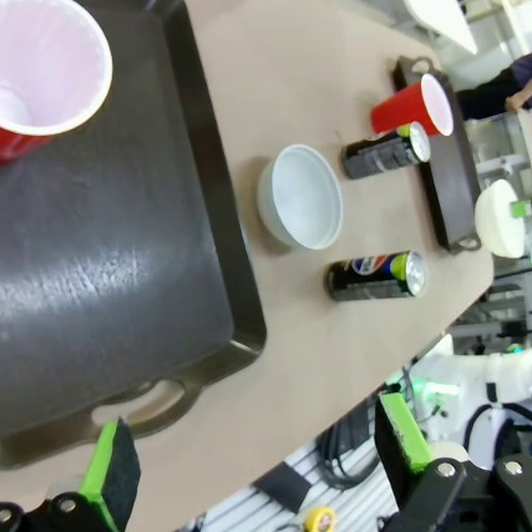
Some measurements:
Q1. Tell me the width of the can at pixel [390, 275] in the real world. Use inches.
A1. 1.9 inches.

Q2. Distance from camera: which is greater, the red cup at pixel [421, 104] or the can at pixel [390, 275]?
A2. The red cup.

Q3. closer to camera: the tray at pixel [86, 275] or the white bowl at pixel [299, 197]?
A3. The tray.

